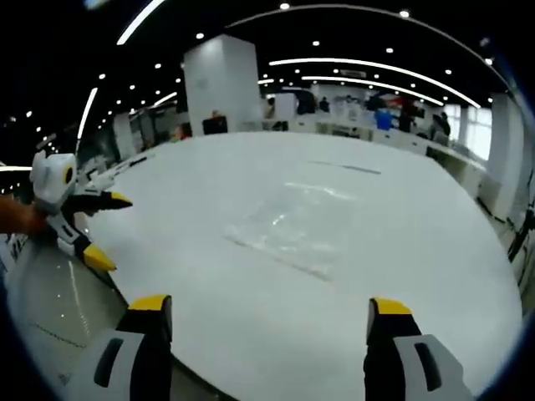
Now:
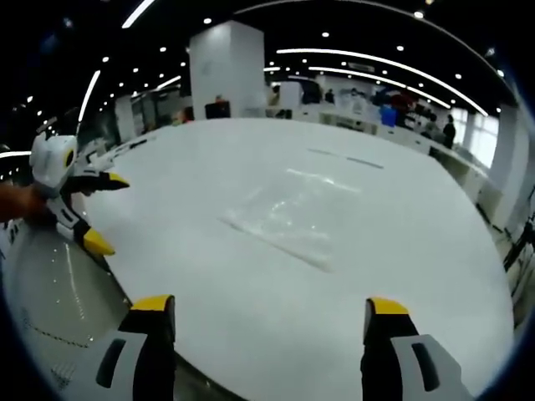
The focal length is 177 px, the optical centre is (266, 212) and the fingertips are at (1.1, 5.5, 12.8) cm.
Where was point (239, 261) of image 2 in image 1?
[242, 275]
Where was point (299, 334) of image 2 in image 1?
[301, 342]
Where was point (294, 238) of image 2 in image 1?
[296, 250]
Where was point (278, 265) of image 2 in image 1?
[281, 277]
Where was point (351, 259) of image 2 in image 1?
[352, 267]
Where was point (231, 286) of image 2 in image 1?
[234, 299]
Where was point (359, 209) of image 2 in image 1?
[359, 217]
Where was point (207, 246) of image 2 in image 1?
[210, 262]
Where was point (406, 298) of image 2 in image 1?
[408, 300]
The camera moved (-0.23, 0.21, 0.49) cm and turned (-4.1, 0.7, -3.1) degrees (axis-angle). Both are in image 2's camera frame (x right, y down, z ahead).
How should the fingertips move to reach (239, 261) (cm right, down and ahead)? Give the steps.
In image 1: (242, 275)
Lens distortion: small
Corrected for the turn = (242, 275) rotated by (4.1, -0.7, 3.1) degrees = (237, 260)
Parallax in x = 237 - 239 = -2 px, too small to triangulate
Depth by eye ≈ 20.5 cm
Right of the camera ≈ -3.3 cm
Down from the camera ≈ 5.9 cm
From the fingertips = (right, down, depth) - fingertips = (-3.3, 5.9, 20.5) - (1.1, 5.5, 12.8) = (-4.4, 0.4, 7.7) cm
Is that point where the fingertips would close? no
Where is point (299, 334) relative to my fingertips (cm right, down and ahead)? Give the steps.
In image 1: (301, 342)
Lens distortion: too large to triangulate
Depth by eye ≈ 13.4 cm
Right of the camera ≈ 3.0 cm
Down from the camera ≈ 11.3 cm
From the fingertips = (right, down, depth) - fingertips = (3.0, 11.3, 13.4) - (1.1, 5.5, 12.8) = (1.9, 5.8, 0.6) cm
Is that point where the fingertips would close? no
